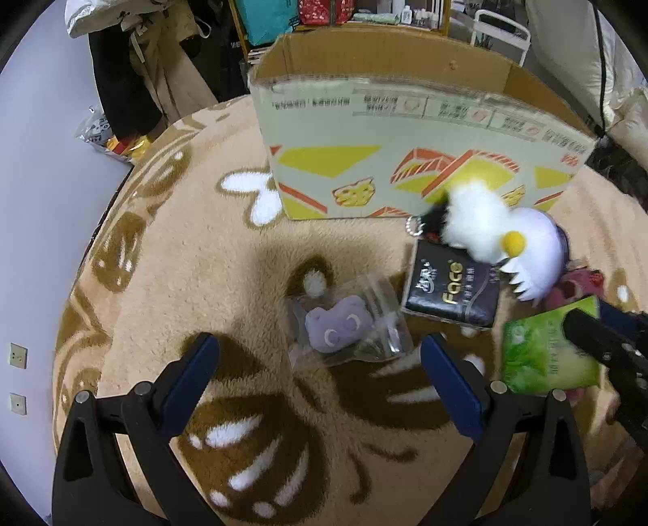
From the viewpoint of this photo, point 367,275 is 16.6 centimetres away.
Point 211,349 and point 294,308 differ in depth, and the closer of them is point 211,349.
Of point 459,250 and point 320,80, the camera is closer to point 320,80.
